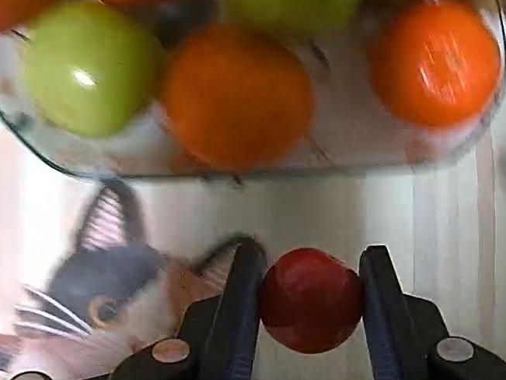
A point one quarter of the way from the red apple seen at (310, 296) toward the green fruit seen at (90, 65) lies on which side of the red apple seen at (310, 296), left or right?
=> left
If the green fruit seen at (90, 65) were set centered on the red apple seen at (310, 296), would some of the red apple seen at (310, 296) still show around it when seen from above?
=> no
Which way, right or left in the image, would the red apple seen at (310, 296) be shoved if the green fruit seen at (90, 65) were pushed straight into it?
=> right
